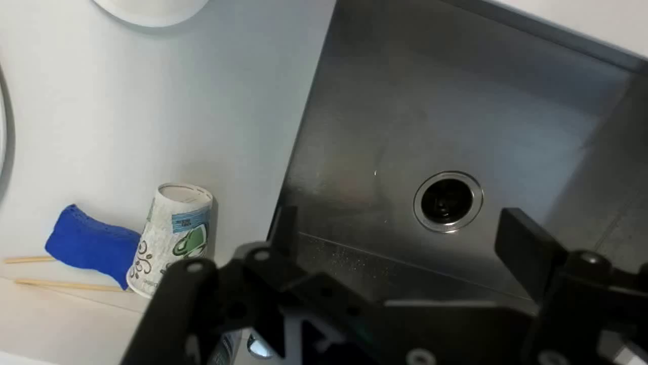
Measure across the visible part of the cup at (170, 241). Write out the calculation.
Real size ≈ 7.3 cm
Endpoints: (143, 231), (206, 254)
Apparent size = √((206 - 143)² + (254 - 231)²) = 67 px
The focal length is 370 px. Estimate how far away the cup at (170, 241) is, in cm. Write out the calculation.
Depth = focal length × real size / apparent size = 370 × 7.3 / 67 = 40.3 cm
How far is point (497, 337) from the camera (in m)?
0.09
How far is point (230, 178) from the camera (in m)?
0.45
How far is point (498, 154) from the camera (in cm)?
49.2
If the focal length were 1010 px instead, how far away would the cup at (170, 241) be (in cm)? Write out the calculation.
Depth = focal length × real size / apparent size = 1010 × 7.3 / 67 = 110.0 cm
